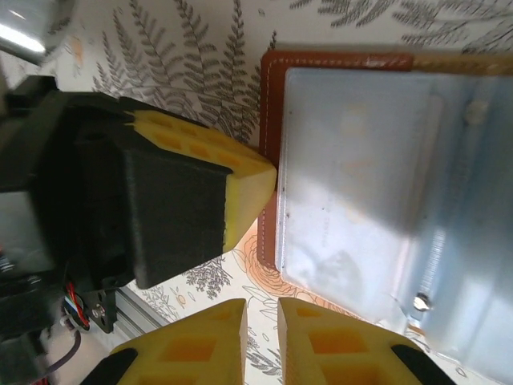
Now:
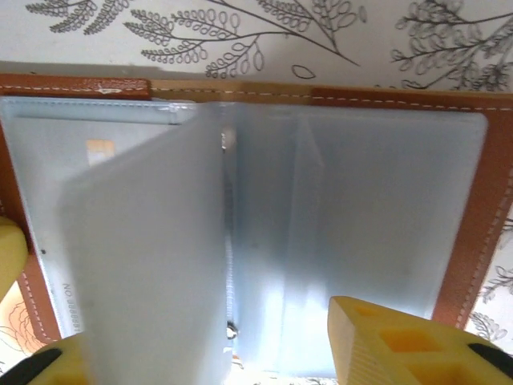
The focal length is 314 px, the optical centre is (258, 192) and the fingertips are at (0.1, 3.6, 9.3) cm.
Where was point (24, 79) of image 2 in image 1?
[309, 55]
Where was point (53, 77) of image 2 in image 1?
[331, 53]
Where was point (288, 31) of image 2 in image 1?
out of view
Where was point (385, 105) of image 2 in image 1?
out of view
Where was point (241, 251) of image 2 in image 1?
[463, 224]
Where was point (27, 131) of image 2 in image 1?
[302, 94]
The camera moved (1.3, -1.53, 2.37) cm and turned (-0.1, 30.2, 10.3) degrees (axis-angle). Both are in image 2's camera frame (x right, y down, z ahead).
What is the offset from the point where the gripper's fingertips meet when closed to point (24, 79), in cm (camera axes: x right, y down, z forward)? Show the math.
Same point in image 1: (309, 55)
Lens distortion: small
Corrected for the turn = (309, 55) rotated by (0.1, -30.2, -10.3) degrees = (110, 52)
Shift in x = 110 - 24 = 86 px
Pixels from centre = 110 - 258 = -148 px
Depth = (focal length * move right - pixels from centre * move ahead) / shift = (314 * 1.3 - (-148) * 2.37) / 86 = (408.2 - (-350.76)) / 86 = 758.96 / 86 = 8.8 cm
Right of the camera = (x - centre x) * depth / focal length = (24 - 258) * 8.8 / 314 = -6.6 cm
Down from the camera = (y - centre y) * depth / focal length = (79 - 192) * 8.8 / 314 = -3.2 cm
From the fingertips = (right, down, depth) - fingertips = (-6.6, -3.2, 8.8) - (0.1, 3.6, 9.3) = (-6.7, -6.8, -0.5) cm
Between the fingers? no
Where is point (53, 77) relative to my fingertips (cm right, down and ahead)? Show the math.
Same point in image 1: (331, 53)
Lens distortion: small
Corrected for the turn = (331, 53) rotated by (0.1, -30.2, -10.3) degrees = (134, 51)
Shift in x = 134 - 53 = 81 px
Pixels from centre = 134 - 258 = -124 px
Depth = (focal length * move right - pixels from centre * move ahead) / shift = (314 * 1.3 - (-124) * 2.37) / 81 = (408.2 - (-293.88)) / 81 = 702.08 / 81 = 8.7 cm
Right of the camera = (x - centre x) * depth / focal length = (53 - 258) * 8.7 / 314 = -5.7 cm
Down from the camera = (y - centre y) * depth / focal length = (77 - 192) * 8.7 / 314 = -3.2 cm
From the fingertips = (right, down, depth) - fingertips = (-5.7, -3.2, 8.7) - (0.1, 3.6, 9.3) = (-5.8, -6.8, -0.6) cm
Between the fingers? no
